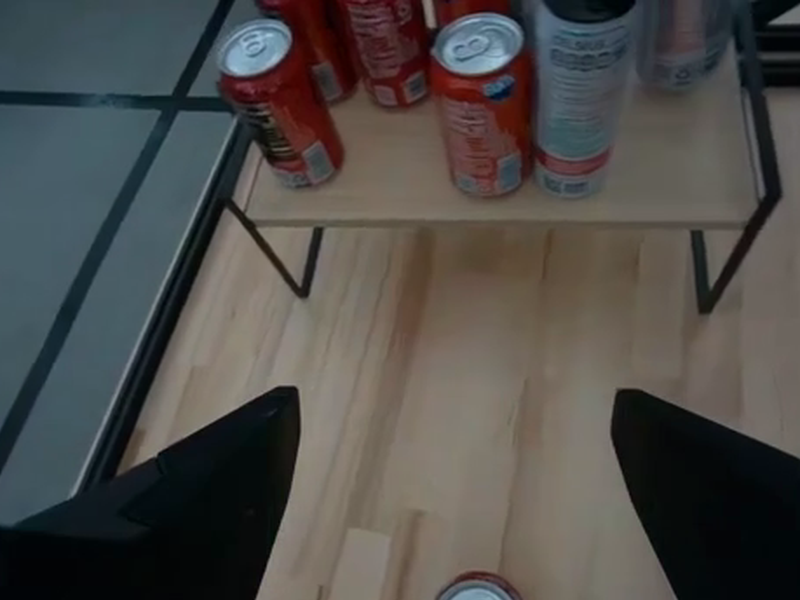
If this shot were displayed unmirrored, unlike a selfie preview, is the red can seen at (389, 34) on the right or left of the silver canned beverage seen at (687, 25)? left
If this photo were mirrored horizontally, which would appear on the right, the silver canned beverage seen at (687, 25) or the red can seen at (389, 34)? the red can
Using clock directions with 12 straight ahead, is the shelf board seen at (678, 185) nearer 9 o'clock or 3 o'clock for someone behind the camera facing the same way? 3 o'clock
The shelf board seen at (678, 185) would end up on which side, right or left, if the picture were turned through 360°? right
